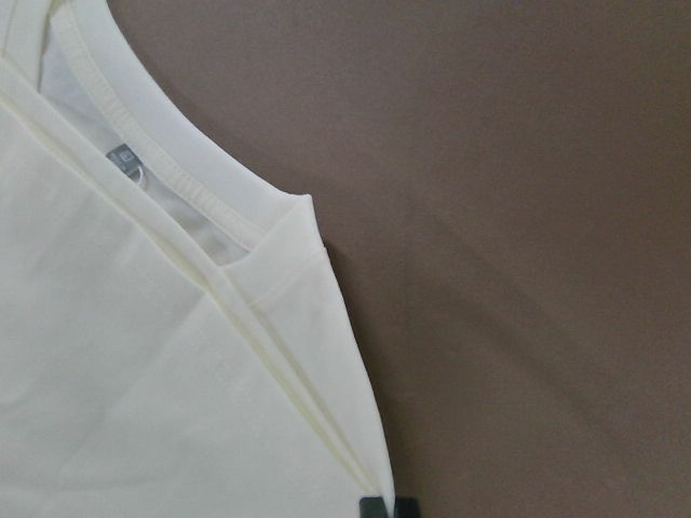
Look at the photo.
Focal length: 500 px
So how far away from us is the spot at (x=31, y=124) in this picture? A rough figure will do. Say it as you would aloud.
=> twenty-three centimetres
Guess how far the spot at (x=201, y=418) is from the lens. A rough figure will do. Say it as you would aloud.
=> twenty-one centimetres
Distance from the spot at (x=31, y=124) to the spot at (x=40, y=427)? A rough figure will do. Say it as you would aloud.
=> fourteen centimetres
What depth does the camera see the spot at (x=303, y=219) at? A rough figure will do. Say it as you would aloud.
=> twenty-two centimetres
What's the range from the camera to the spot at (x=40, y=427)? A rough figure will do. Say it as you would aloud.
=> twenty-three centimetres
